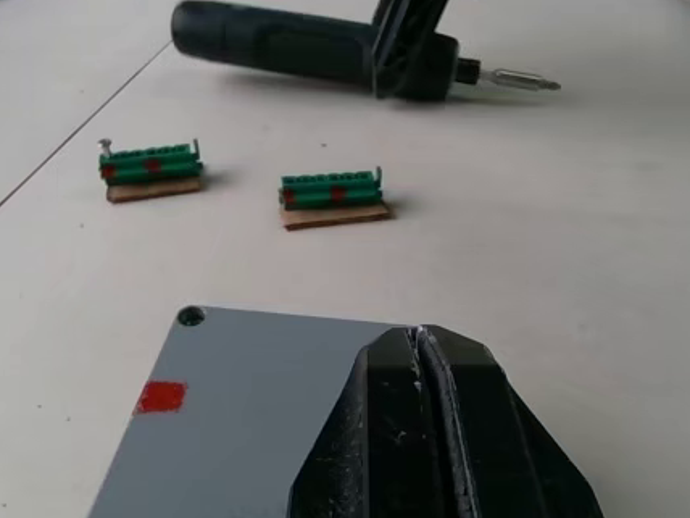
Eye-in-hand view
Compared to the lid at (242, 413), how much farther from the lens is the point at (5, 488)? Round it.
Approx. 4 centimeters
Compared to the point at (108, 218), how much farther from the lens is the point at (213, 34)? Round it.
Approx. 7 centimeters
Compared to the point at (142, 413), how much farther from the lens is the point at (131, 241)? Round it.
Approx. 14 centimeters
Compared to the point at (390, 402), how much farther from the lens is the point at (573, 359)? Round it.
Approx. 17 centimeters
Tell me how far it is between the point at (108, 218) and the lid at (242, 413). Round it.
Approx. 18 centimeters
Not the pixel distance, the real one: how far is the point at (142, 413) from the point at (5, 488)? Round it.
Approx. 8 centimeters
